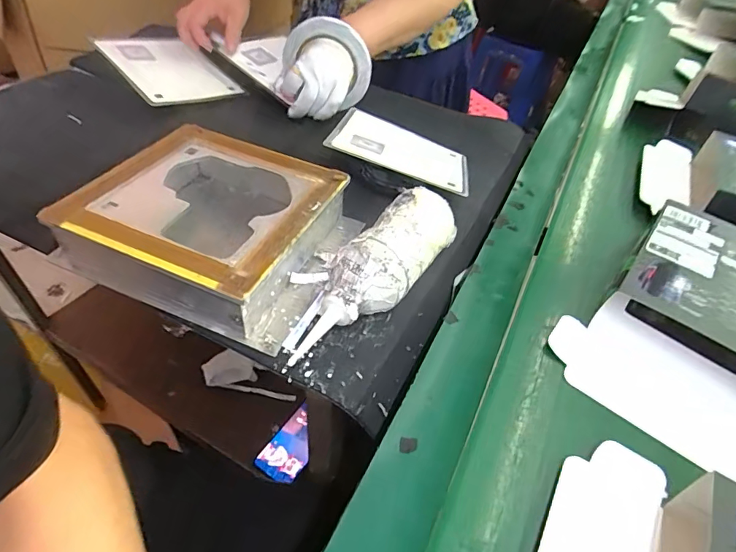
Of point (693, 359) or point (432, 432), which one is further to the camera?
point (693, 359)

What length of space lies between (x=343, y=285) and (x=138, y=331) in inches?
24.58

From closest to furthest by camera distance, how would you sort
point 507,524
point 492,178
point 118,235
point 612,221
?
point 507,524
point 118,235
point 612,221
point 492,178

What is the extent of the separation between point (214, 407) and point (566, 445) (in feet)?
1.99

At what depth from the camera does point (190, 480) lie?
468mm

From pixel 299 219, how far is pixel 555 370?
261mm

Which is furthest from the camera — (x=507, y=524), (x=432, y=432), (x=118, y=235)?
(x=118, y=235)

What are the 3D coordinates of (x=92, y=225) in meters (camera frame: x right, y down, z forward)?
(-0.237, -0.043, 0.385)

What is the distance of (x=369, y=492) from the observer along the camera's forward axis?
296 mm

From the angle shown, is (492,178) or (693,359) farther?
(492,178)

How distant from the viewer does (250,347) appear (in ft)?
1.26

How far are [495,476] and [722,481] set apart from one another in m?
0.13

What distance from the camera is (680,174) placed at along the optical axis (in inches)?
23.59

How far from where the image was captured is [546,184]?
0.56m

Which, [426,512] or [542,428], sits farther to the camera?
[542,428]

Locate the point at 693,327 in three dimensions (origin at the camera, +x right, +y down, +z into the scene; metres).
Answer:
(0.253, 0.040, 0.348)

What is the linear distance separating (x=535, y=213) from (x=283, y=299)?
30.3cm

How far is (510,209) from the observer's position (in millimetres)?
518

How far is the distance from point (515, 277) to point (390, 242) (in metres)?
0.14

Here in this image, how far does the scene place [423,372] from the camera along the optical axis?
0.36 metres

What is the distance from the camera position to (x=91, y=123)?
0.60 m

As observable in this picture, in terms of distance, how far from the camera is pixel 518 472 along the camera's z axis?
31.5 cm

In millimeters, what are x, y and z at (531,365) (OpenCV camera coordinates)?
(138, 75, 377)
